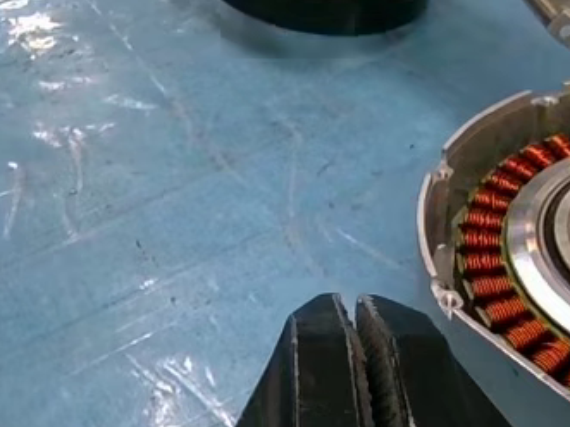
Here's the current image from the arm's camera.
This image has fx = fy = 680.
Input: Depth reading at the surface at (555, 364)? Use inches. A rough figure will do. Answer in JSON.
Output: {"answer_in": 5}
Input: Which is closer to the camera if you compare the surface at (24, 28) and the surface at (491, 358)? Answer in JSON.
Output: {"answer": "surface at (491, 358)"}
Input: Tell me whether the surface at (167, 217) is closer to the camera than the surface at (555, 0). Answer in JSON.
Output: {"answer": false}
Input: distance from camera to the surface at (429, 350)? Use inches. A rough figure will do. Answer in JSON.
Output: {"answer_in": 3}
Input: The surface at (49, 360) — depth? Use inches. A rough figure will do. Answer in JSON.
Output: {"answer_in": 6}
Input: So how far is the surface at (24, 28) from the surface at (429, 350)? Use inches. A rough figure will do. Answer in JSON.
Output: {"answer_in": 10}
